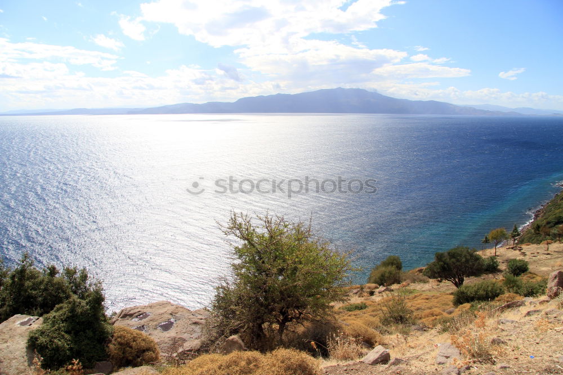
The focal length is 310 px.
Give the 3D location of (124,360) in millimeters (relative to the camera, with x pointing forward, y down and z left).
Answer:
(14750, 8207, 7484)

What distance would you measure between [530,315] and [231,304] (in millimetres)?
13436

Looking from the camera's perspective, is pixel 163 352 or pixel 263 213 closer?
pixel 163 352

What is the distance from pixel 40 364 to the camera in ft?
41.8

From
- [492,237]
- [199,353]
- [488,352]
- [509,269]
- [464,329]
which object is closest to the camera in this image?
[488,352]

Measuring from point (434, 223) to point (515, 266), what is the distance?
93.6ft

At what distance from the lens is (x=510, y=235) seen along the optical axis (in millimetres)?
52406

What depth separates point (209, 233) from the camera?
55438 millimetres

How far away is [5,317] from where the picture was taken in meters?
18.5

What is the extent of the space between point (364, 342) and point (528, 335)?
6504 mm

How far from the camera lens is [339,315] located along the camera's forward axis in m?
23.7

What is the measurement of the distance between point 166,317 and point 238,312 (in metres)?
9.05

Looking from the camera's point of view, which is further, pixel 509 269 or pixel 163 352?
pixel 509 269

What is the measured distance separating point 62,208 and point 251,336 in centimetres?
6231

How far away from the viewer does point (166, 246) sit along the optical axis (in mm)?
50812

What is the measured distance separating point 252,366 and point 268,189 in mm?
67673

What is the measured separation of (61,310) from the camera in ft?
48.7

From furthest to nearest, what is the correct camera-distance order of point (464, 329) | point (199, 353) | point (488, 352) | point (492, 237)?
point (492, 237), point (199, 353), point (464, 329), point (488, 352)

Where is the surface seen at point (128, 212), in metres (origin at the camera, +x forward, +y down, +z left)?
(63.25, 5.11, 31.17)

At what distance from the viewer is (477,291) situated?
72.6 ft

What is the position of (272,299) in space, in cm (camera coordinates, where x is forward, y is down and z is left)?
(1605, 578, 45)

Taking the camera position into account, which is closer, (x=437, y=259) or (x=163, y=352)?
(x=163, y=352)

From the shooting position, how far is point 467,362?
30.5ft
